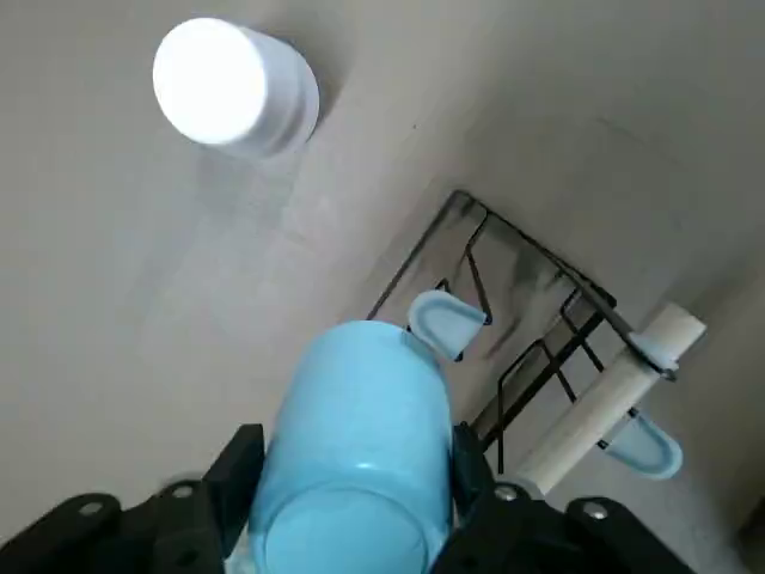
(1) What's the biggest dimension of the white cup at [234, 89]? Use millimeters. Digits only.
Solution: 99
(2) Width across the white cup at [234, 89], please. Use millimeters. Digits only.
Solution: 57
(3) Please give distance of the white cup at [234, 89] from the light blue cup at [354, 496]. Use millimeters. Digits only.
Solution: 191
